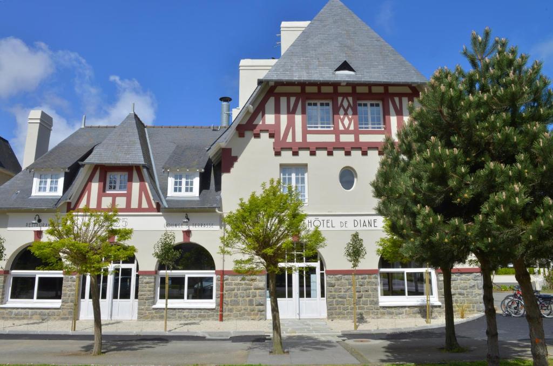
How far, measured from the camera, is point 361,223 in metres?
17.3

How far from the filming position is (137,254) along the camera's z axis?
1708cm

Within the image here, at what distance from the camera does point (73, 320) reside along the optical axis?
47.9 feet

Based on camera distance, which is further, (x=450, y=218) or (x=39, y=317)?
(x=39, y=317)

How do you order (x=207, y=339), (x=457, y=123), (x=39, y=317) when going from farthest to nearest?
1. (x=39, y=317)
2. (x=207, y=339)
3. (x=457, y=123)

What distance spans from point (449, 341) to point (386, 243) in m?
5.12

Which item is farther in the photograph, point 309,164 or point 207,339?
point 309,164

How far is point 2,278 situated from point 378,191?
50.5ft

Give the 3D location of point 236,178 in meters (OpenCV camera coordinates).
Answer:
(-1.62, -0.20, 17.62)

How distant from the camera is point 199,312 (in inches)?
662

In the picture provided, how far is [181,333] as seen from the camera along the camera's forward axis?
1411 centimetres

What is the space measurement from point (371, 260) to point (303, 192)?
12.7ft

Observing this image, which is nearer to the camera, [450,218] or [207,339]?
[450,218]

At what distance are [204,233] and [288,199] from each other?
6.98 m

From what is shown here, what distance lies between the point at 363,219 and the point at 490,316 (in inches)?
345

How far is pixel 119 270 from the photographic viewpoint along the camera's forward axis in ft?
57.5

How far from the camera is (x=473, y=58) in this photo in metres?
8.39

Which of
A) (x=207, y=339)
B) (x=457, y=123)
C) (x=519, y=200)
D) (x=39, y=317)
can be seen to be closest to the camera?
(x=519, y=200)

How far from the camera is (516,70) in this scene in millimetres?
7773

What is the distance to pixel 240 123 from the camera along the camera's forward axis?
1784cm

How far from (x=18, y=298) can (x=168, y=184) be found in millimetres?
7486

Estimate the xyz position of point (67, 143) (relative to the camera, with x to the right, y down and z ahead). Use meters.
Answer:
(-9.79, -1.87, 20.22)

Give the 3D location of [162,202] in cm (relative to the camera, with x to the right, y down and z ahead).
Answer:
(-451, 79, 1716)
